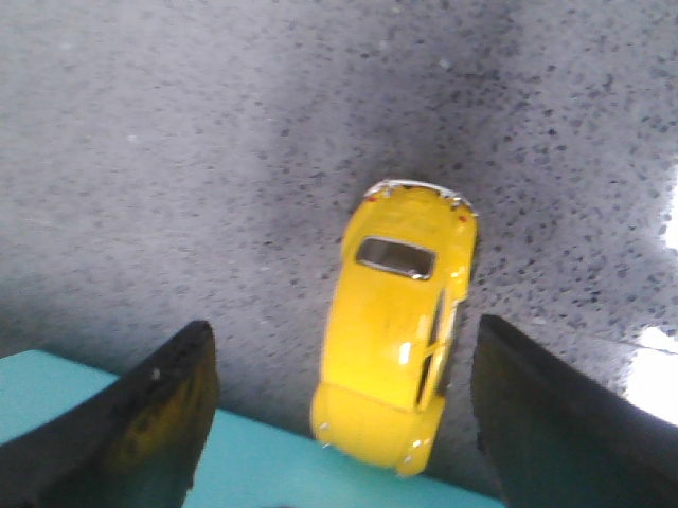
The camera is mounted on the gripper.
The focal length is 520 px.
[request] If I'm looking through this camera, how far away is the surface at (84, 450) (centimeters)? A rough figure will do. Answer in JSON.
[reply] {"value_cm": 6}
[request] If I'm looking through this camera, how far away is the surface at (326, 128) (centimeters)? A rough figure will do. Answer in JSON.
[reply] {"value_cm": 20}
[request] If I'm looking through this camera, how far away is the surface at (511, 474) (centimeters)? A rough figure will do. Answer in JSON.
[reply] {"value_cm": 9}
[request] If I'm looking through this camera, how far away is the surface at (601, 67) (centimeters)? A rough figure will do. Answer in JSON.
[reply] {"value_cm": 17}
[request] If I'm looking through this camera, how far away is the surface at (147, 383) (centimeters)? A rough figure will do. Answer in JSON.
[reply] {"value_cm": 8}
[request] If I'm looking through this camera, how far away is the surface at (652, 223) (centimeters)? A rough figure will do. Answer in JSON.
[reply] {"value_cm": 17}
